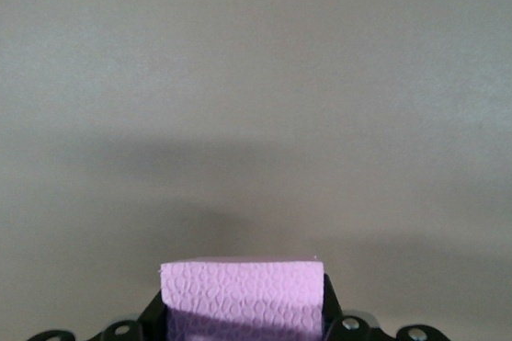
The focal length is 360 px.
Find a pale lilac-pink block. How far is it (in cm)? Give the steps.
Position in the image: (244, 318)
Edges: (168, 318), (321, 318)
Size in pixels = 321 - 168 = 153 px
True size: about 5.5 cm
Distance = focal length * true size / size in pixels = 360 * 5.5 / 153 = 12.9 cm
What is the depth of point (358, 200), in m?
0.277
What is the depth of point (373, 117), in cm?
26.9
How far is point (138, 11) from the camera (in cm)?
28.7
